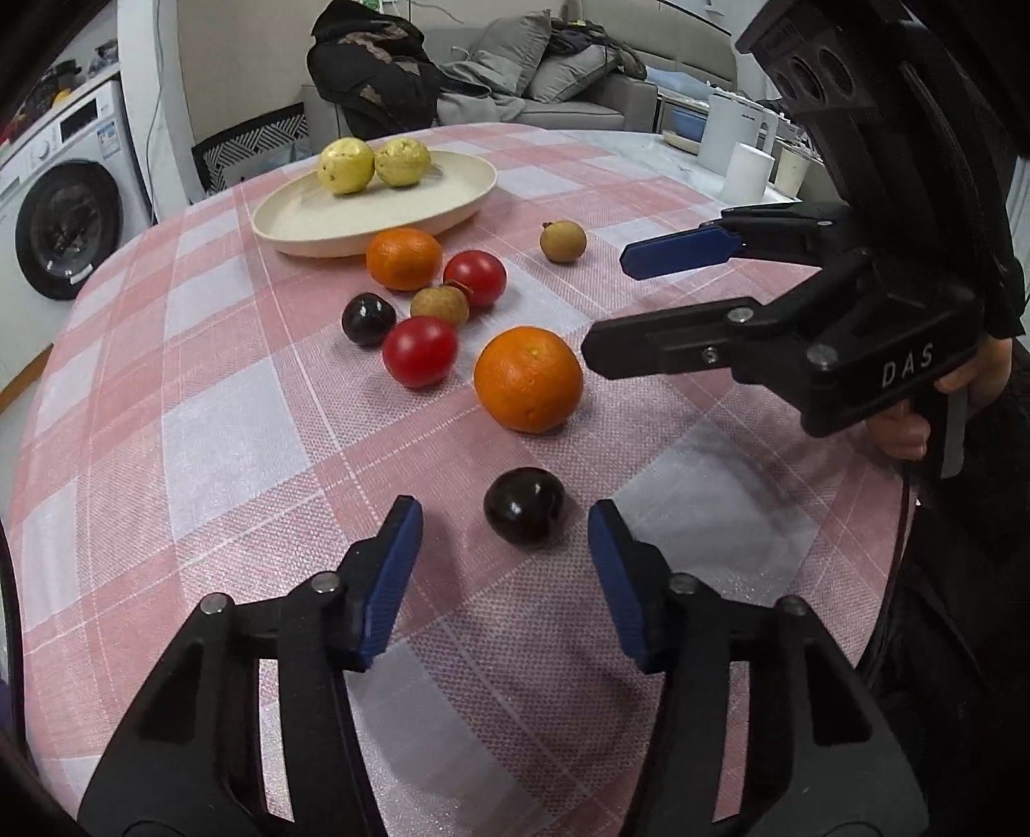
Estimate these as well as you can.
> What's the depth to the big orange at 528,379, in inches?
About 5.2 in.
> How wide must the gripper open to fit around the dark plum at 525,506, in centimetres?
About 2.4 cm.
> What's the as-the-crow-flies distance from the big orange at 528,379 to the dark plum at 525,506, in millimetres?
Somewhere around 43 mm.
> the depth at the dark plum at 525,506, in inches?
4.4 in.
